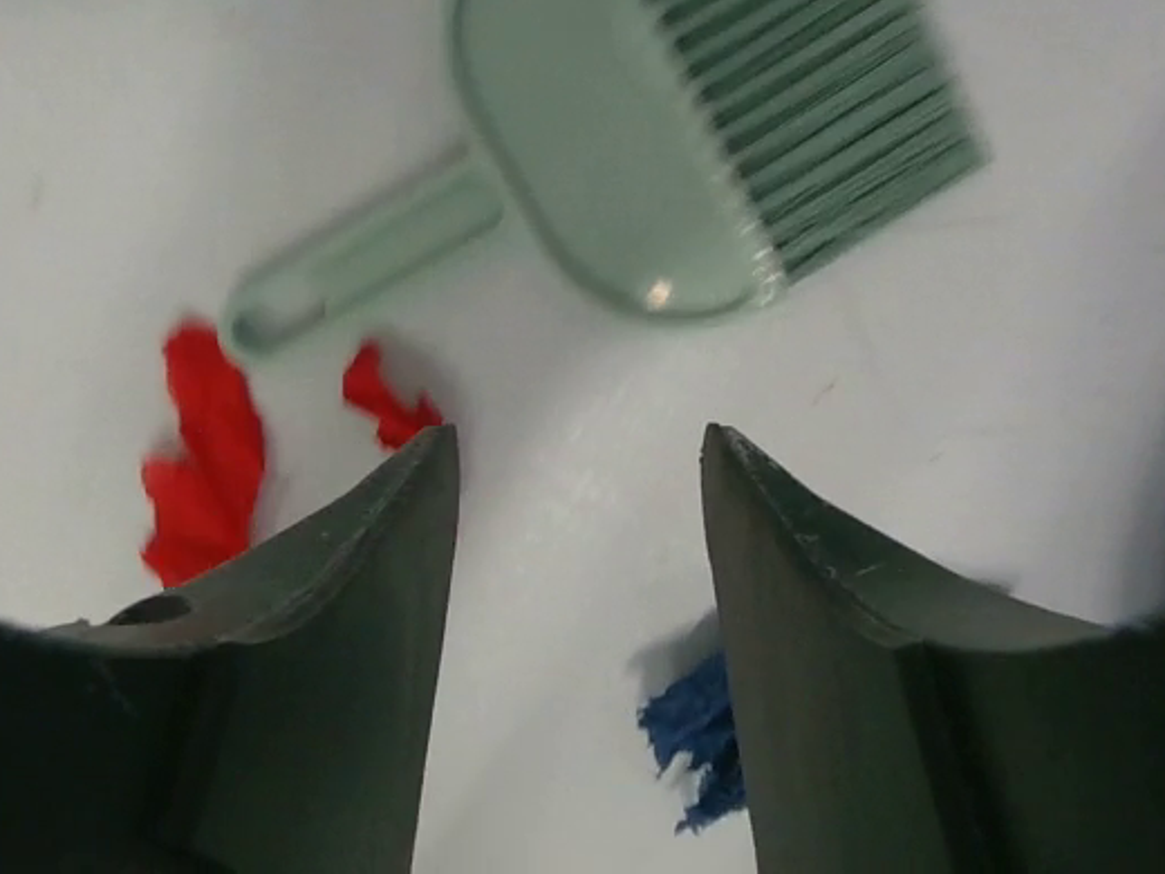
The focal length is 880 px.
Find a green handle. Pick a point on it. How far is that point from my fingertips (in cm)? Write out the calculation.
Where the fingertips would meet: at (578, 441), depth ≈ 14.9 cm
Green handle: at (348, 263), depth ≈ 22.2 cm
Ahead = object depth − fingertip depth = 22.2 − 14.9 = 7.3 cm
Right of the fingertips ≈ -5.9 cm
Down from the fingertips ≈ -3.7 cm
Distance = √(ahead² + right² + down²) = √(7.3² + (-5.9)² + (-3.7)²) = 10.1 cm
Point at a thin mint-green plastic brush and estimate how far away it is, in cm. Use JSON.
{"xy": [706, 95], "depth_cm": 22.0}
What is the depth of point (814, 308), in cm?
23.6
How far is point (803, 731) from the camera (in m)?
0.08
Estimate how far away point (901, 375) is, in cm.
24.3
